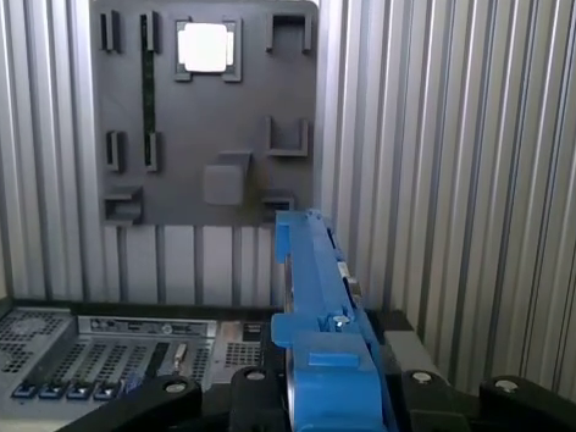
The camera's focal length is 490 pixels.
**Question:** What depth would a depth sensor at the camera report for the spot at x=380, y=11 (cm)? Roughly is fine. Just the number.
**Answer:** 45

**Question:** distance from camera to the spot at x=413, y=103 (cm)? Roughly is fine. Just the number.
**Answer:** 47

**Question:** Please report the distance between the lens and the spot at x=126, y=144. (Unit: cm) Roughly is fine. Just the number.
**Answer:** 45

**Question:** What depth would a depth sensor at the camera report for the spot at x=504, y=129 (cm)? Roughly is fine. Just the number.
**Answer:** 48

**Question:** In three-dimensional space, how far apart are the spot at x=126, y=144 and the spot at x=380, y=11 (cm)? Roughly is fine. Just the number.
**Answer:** 27

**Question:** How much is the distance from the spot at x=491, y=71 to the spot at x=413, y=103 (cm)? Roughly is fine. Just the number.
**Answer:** 8

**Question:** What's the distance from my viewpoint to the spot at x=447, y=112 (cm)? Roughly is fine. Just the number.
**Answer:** 47

